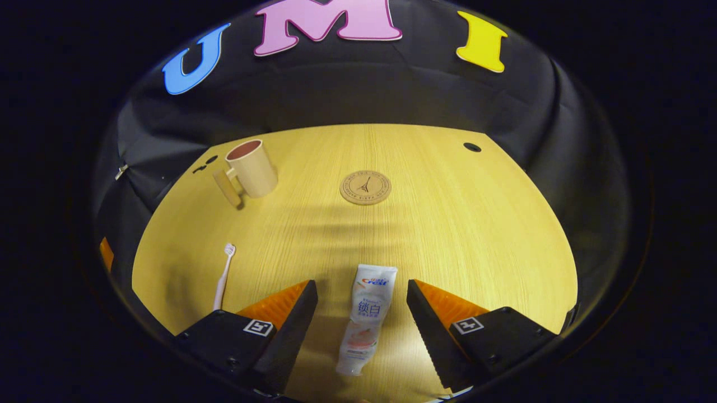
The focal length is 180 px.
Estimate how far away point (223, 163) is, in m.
0.422
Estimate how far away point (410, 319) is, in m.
0.163
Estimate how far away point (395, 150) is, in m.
0.417
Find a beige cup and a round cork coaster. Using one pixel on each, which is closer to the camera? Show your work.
Beige cup: pixel (247, 158), depth ~ 24.9 cm
Round cork coaster: pixel (364, 188), depth ~ 32.6 cm
Depths: 24.9 < 32.6
Closer to the camera: beige cup
